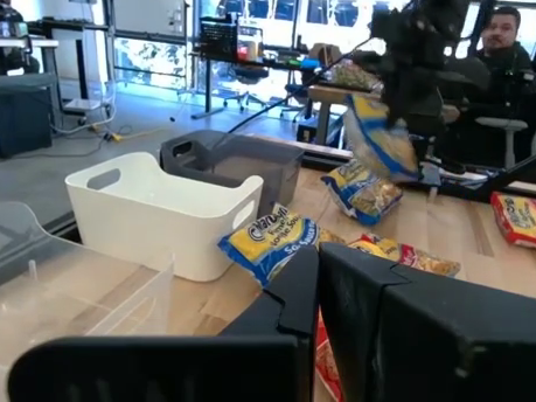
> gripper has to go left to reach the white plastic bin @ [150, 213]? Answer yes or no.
yes
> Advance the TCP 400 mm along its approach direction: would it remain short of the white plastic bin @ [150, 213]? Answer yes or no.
no
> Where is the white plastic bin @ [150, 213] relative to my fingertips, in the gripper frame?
143 mm left / 91 mm down / 255 mm forward
